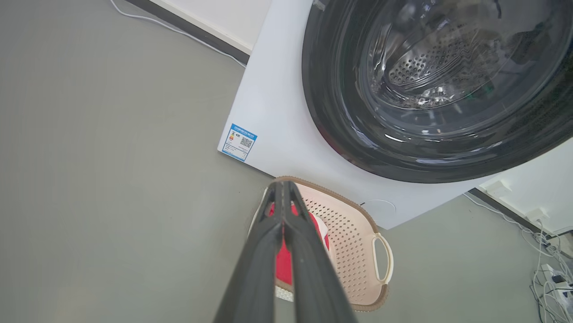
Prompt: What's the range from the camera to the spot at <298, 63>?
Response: 38.0cm.

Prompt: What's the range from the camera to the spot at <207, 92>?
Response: 71.3cm.

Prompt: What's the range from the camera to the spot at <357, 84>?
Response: 39.4cm.

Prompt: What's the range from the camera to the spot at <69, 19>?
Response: 64.8cm.

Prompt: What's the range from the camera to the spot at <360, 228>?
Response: 51.9cm.

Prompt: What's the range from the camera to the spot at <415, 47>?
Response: 36.2cm.

